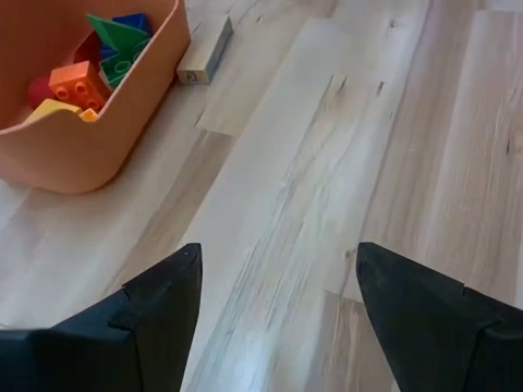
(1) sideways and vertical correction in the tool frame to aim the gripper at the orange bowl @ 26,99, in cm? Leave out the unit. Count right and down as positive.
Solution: (-19.8, -3.3)
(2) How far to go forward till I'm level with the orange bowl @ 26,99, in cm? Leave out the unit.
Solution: 21.3
